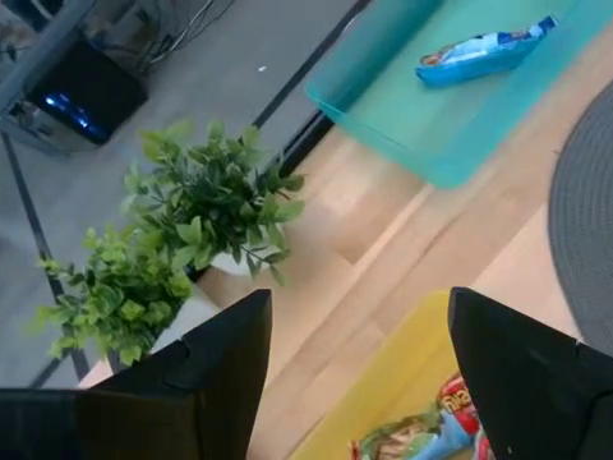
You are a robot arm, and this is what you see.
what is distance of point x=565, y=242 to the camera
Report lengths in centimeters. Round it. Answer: The depth is 31 centimeters.
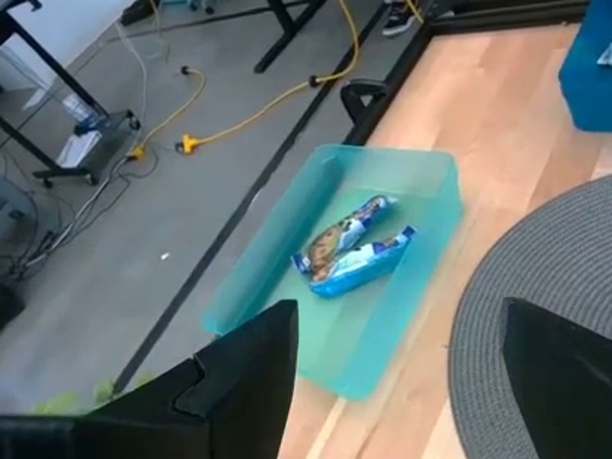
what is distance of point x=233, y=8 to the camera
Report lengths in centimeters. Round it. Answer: The depth is 435 centimeters.
